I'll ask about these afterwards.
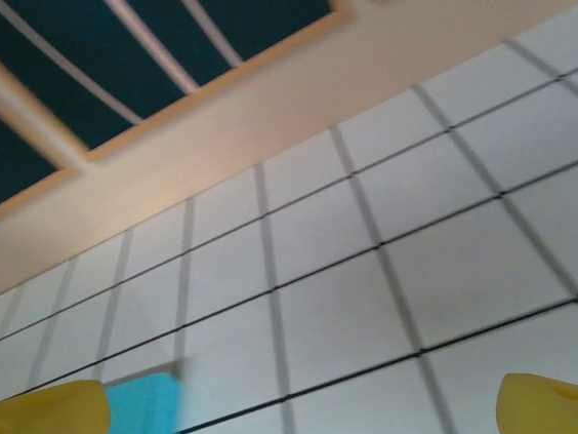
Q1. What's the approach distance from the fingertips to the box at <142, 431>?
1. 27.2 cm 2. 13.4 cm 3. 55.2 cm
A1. 2. 13.4 cm

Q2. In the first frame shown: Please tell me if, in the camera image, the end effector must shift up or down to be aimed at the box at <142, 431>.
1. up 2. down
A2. 2. down

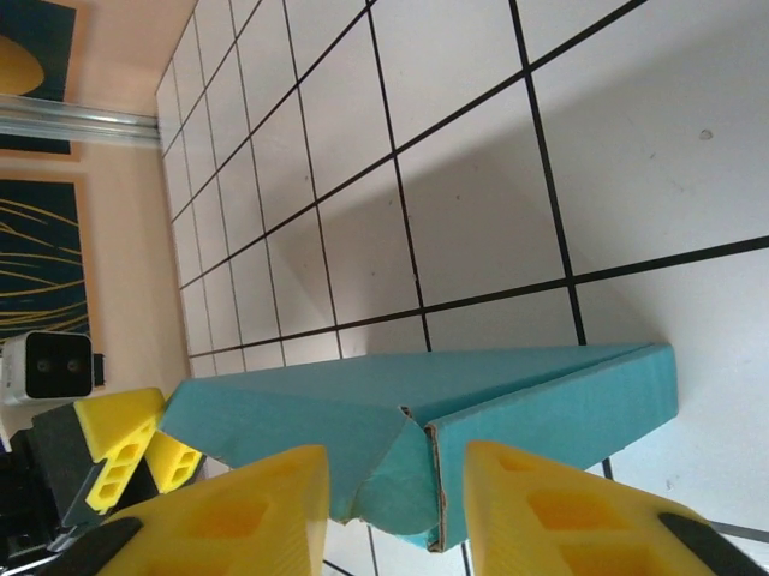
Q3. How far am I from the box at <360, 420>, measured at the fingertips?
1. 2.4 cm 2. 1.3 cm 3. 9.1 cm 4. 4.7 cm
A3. 1. 2.4 cm

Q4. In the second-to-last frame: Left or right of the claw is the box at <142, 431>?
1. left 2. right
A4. 1. left

